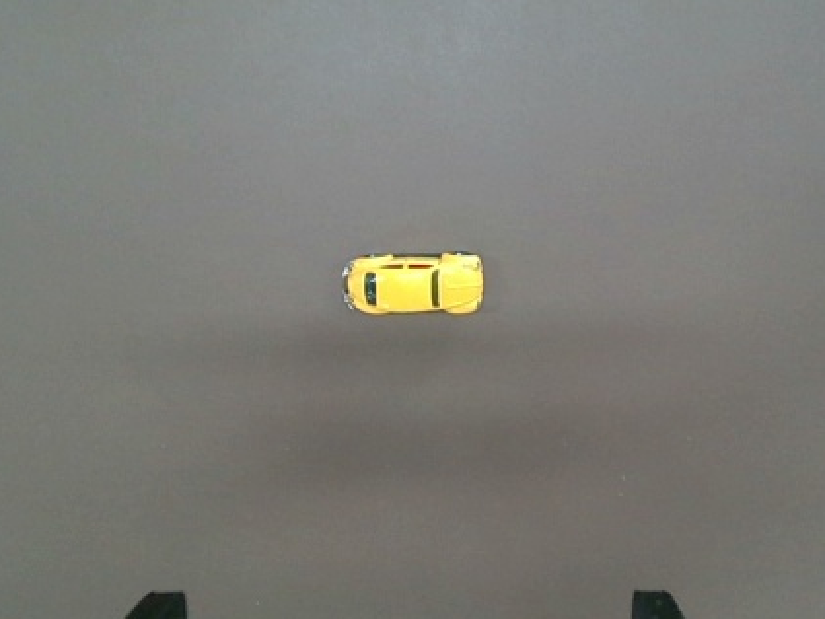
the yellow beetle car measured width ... 0.046 metres.
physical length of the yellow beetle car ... 0.110 metres.
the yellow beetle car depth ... 0.578 metres.
